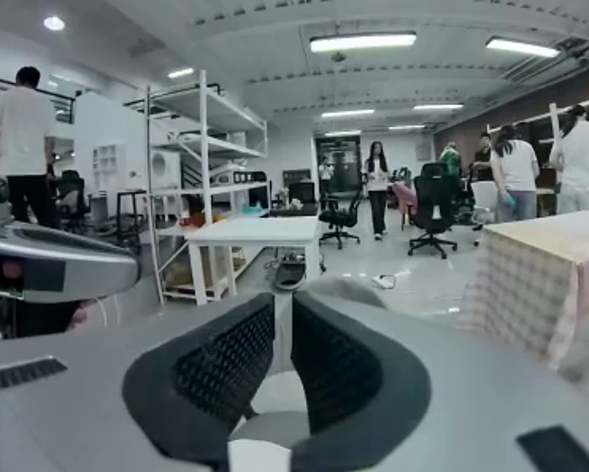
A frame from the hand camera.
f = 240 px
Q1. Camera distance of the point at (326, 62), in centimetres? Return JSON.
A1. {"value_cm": 320.5}

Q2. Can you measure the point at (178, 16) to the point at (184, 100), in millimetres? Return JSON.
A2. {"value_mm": 1128}

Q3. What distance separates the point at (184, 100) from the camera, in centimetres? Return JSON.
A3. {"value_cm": 181.2}

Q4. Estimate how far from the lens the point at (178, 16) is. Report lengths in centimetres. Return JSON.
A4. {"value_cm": 171.0}

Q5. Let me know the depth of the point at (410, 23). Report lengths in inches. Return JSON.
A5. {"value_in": 80.9}

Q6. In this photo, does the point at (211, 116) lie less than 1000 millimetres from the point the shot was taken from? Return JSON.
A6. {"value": false}

